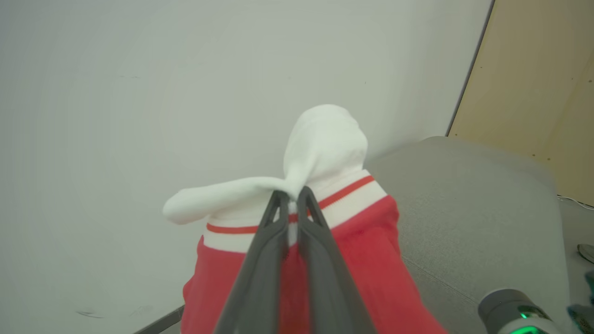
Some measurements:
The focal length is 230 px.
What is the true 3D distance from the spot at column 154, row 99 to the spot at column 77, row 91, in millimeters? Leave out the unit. 97
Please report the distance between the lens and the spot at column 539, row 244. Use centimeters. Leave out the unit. 40.9
